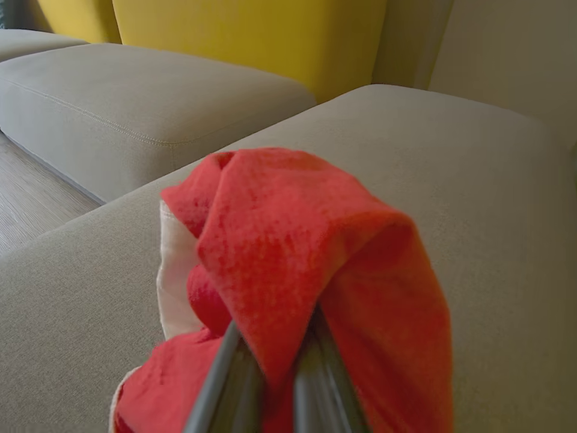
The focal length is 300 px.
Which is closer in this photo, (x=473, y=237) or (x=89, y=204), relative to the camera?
(x=473, y=237)

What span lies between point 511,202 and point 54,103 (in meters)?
0.928

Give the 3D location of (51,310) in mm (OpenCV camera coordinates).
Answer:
(-184, 73, 220)

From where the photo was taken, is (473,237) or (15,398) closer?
(15,398)

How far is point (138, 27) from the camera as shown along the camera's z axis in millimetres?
1168

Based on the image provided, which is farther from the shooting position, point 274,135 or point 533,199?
point 274,135

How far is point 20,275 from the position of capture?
248mm

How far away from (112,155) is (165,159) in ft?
0.579

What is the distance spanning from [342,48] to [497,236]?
0.637 m

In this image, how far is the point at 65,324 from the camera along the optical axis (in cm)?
21.0

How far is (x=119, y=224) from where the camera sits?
0.297 m

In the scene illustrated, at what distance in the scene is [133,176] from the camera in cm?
58.0

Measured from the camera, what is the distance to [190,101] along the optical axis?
59.2 centimetres

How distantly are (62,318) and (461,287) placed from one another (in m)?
0.314

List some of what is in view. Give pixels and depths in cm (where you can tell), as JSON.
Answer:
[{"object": "clothing", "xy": [289, 240]}, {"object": "seat", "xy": [463, 181], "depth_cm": 36.9}]

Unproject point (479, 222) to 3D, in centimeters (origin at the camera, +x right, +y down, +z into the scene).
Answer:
(19.5, 0.7, 31.1)

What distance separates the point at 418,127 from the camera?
489 millimetres

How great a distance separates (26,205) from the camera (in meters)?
0.899
